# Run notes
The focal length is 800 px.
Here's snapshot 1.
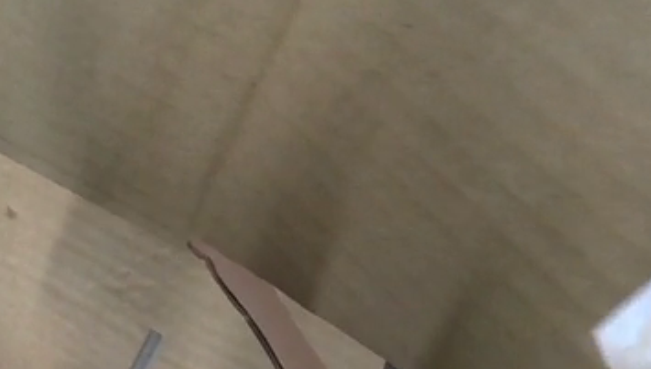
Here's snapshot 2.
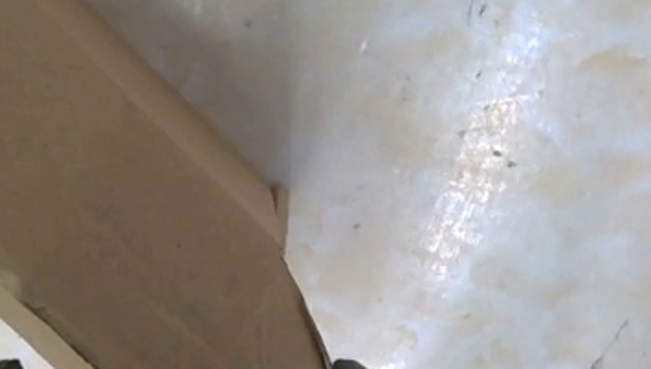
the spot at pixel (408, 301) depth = 26.9 centimeters
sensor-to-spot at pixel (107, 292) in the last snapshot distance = 14.0 centimeters
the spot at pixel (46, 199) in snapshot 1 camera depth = 16.6 centimeters
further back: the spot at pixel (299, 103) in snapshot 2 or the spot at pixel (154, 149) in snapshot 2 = The spot at pixel (299, 103) in snapshot 2
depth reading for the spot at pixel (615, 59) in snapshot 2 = 25.3 centimeters
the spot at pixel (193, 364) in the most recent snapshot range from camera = 14.9 centimeters
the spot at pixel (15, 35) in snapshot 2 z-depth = 15.0 centimeters
